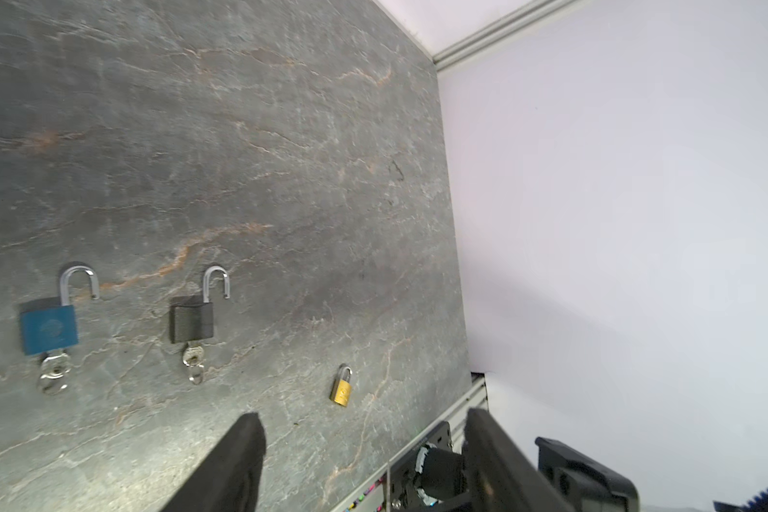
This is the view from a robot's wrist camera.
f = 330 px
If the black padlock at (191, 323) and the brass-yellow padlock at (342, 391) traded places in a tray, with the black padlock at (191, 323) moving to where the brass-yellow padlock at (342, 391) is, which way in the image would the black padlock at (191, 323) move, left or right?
right
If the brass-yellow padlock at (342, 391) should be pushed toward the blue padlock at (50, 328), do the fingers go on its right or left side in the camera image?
right
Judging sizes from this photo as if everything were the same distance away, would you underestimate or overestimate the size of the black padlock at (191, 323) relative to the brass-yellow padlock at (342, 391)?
overestimate
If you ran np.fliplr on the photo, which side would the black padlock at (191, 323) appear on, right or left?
right
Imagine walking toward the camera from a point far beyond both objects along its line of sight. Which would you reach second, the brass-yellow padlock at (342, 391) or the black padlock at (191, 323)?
the black padlock
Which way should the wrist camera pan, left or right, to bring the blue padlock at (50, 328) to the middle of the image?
left
